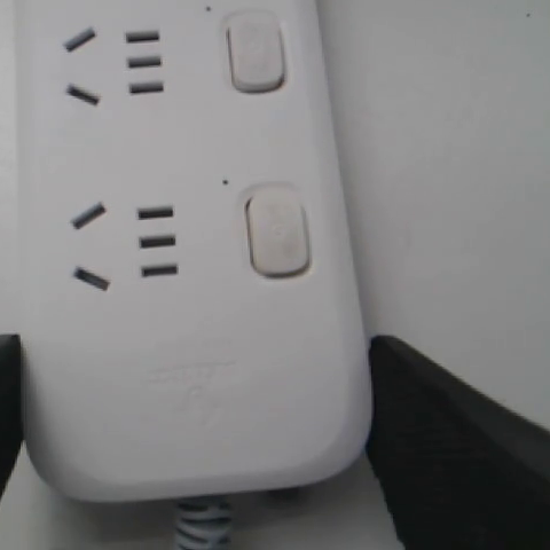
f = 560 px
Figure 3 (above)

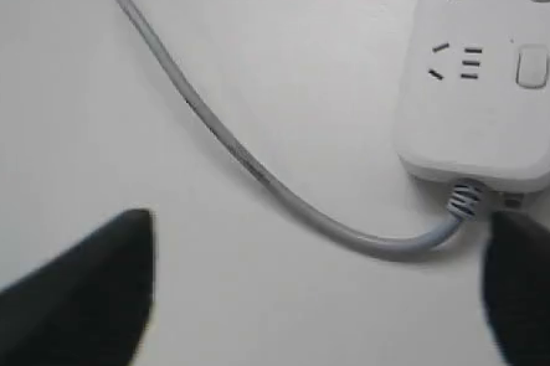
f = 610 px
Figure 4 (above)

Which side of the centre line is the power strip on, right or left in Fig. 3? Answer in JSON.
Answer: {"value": "left"}
